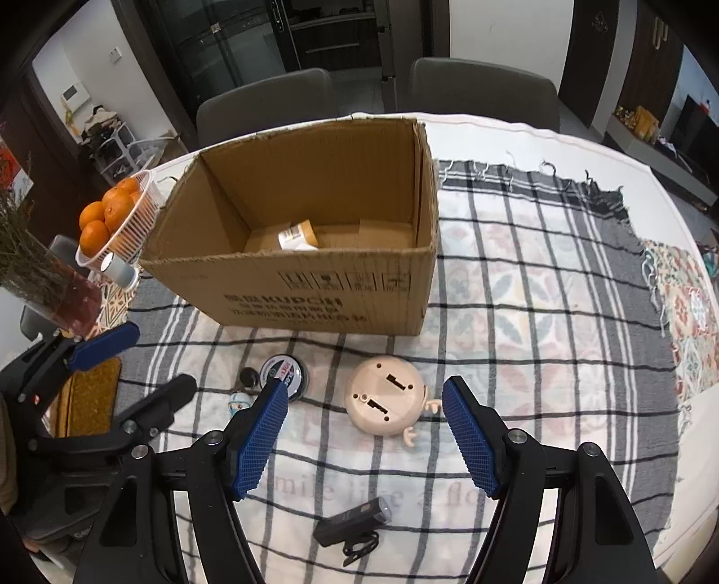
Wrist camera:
Hey, how wide's the beige toy? -> Roughly 2.7 inches.
Say the depth of the beige toy. -> 8.5 inches or so.
Need depth of the black bike light from the camera. -> Approximately 7.1 inches.
